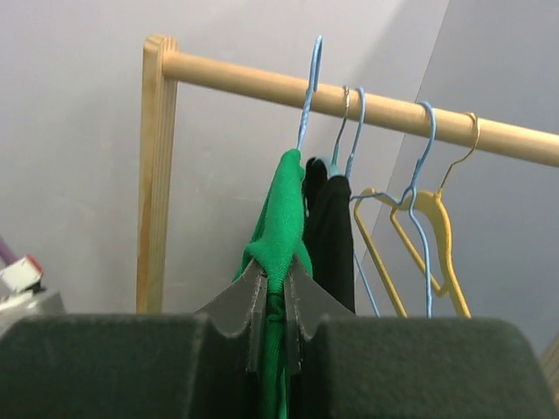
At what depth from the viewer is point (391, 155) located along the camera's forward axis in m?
0.760

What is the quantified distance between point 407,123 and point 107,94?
1.370 ft

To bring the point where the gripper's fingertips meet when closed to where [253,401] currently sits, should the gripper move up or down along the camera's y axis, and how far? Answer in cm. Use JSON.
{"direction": "down", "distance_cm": 2.0}

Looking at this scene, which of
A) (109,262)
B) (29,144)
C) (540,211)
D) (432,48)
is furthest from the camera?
(432,48)

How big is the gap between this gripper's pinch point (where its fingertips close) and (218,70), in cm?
24.3

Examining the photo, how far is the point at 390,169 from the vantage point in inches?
30.63

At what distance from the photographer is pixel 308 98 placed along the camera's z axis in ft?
1.035

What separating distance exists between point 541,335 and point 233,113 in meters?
0.605

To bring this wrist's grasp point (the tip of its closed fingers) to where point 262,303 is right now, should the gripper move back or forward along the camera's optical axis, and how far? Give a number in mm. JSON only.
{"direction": "back", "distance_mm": 61}

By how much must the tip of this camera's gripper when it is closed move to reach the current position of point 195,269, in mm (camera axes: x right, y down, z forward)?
(-167, 92, 535)

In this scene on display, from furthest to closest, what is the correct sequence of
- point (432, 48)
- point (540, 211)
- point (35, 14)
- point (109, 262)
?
point (432, 48), point (109, 262), point (540, 211), point (35, 14)

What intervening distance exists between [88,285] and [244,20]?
20.18 inches

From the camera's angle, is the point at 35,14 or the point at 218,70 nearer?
the point at 218,70

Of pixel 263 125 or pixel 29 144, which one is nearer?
pixel 29 144

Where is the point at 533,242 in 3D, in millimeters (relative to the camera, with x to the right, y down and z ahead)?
(399, 45, 534)

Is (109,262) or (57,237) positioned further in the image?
(109,262)

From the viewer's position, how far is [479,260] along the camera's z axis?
0.612 meters

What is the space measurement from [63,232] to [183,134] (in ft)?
0.815

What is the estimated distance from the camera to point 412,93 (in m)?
0.708

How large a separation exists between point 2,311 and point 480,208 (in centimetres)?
66.7

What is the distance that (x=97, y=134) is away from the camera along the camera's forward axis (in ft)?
1.670

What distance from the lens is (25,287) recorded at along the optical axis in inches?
8.96

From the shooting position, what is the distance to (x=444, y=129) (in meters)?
0.311

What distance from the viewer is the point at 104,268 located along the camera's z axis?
59.8 cm

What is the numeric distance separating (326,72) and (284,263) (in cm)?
56.8

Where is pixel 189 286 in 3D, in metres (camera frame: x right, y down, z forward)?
(-0.182, 0.149, 0.696)

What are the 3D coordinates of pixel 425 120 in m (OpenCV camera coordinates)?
(0.133, -0.085, 0.312)
